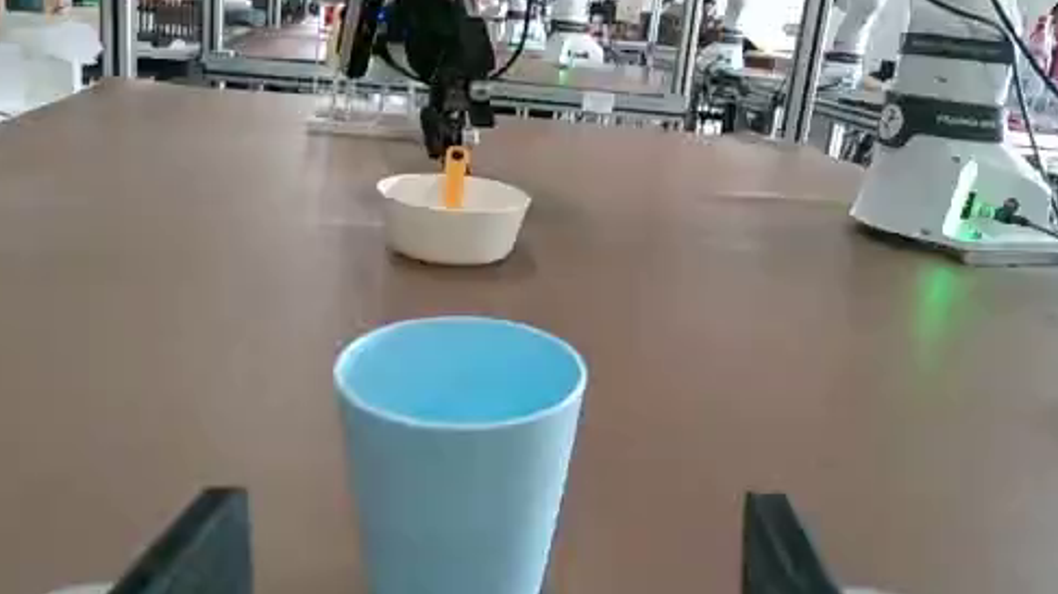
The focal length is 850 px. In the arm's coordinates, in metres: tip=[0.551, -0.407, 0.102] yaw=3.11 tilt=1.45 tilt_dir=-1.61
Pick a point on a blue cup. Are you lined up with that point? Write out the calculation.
Blue cup: pixel (464, 481)
Going straight down, the gripper lands: below the picture
Error right in the picture ≈ -0.012 m
Error up in the picture ≈ 0.074 m
Picture right, in the arm's axes = (cos(yaw), sin(yaw)) = (cos(3.11), sin(3.11)) = (-1.000, 0.032)
Picture up, in the arm's axes = (-sin(yaw), cos(yaw)) = (-0.032, -1.000)
Move = error right × picture right + error up × picture up = -0.012 × (-1.000, 0.032) + 0.074 × (-0.032, -1.000) = (0.010, -0.074) m
Target = tip + move = (0.551, -0.407) + (0.010, -0.074) = (0.561, -0.481) m
Distance to move = √(0.010² + (-0.074)²) = 0.075 m
Lined up (within 0.02 m)? 0.075 ≥ 0.02, so no
